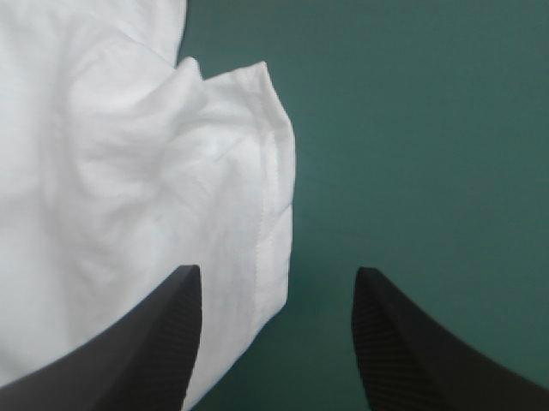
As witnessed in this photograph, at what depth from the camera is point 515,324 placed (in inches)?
8.84

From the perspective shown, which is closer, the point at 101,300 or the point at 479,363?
the point at 479,363

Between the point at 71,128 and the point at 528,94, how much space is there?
0.819 feet

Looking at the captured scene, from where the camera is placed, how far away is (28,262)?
0.668 feet

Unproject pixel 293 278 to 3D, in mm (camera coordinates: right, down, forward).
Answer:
(10, 48, 220)

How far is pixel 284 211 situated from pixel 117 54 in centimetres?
12.0

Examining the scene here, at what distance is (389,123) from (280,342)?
0.13 meters

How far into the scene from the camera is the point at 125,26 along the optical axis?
232 millimetres

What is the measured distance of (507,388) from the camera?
66mm

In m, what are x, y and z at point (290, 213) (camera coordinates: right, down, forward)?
(0.009, 0.015, 0.225)

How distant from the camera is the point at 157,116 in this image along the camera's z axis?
0.22 meters

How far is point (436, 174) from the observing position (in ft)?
0.77

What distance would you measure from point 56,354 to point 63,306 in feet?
0.07

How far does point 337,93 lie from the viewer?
23.7 centimetres

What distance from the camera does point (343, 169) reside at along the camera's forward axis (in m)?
0.23

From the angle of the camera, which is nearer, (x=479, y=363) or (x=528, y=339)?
(x=479, y=363)

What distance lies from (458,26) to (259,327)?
204 mm

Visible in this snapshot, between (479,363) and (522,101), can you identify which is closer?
(479,363)

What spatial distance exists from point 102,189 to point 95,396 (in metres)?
0.16

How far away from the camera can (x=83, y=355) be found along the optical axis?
7.5 centimetres

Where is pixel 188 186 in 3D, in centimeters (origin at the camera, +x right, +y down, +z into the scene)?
(-4.4, 0.0, 21.8)
